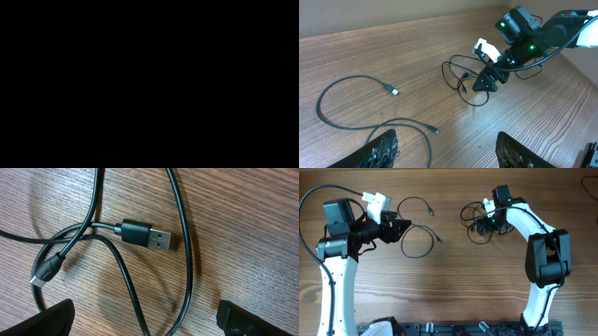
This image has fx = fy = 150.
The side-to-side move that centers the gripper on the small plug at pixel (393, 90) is 0.144 m left.
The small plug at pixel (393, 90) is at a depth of 0.392 m.
